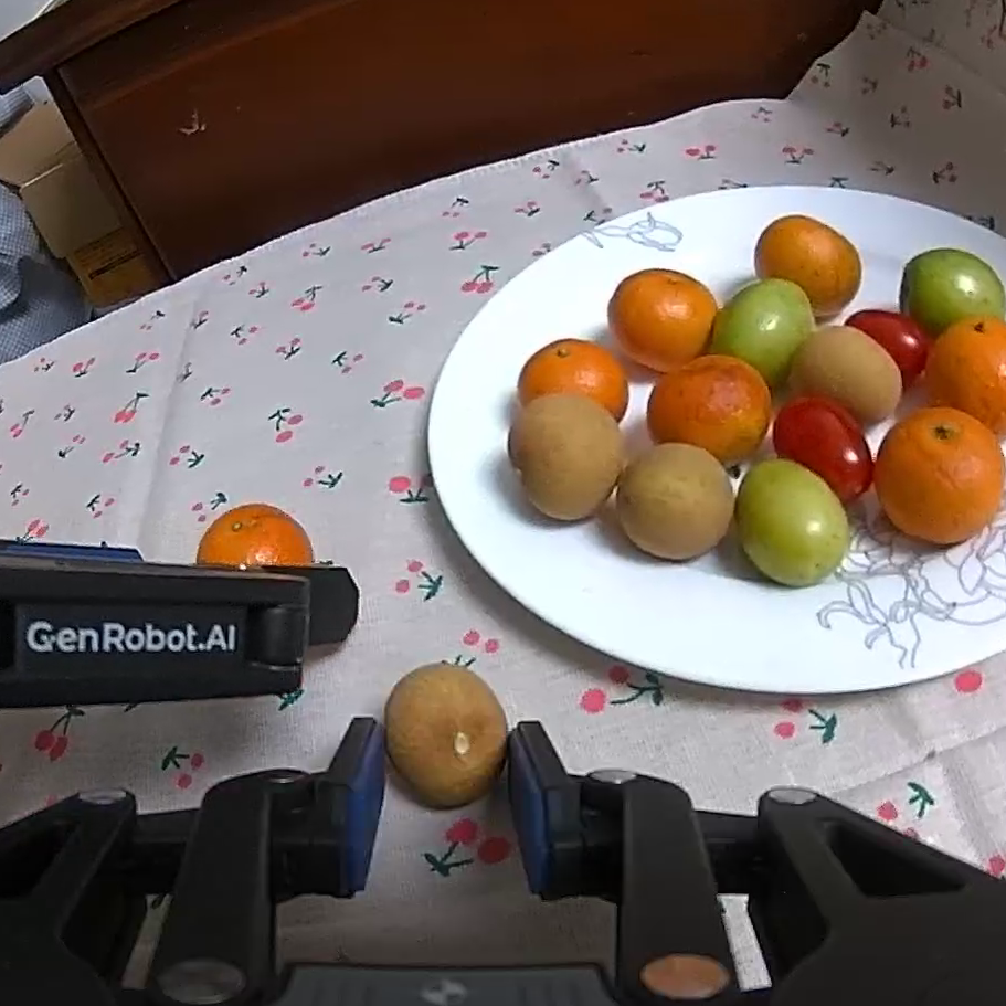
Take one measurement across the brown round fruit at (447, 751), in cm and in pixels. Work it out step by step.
Physical span ≈ 2.8 cm
Opposite edges: (440, 662), (453, 808)
Span in pixels = √((453 - 440)² + (808 - 662)²) = 147 px
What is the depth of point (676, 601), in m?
0.17
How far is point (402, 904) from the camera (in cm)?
15.6
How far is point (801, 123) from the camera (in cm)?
31.8
